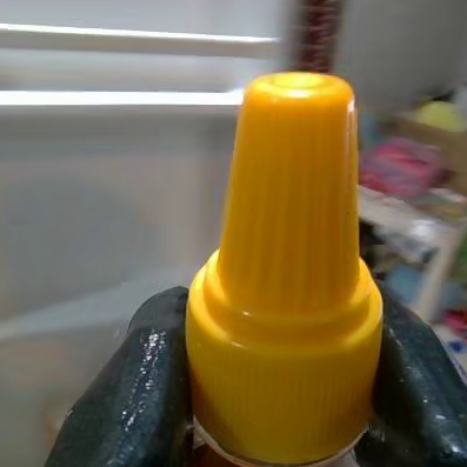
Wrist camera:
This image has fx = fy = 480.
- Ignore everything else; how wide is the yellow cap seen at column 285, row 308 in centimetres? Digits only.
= 2.3
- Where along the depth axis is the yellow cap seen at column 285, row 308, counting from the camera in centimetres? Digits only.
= 6.0
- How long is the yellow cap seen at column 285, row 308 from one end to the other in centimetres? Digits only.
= 5.7
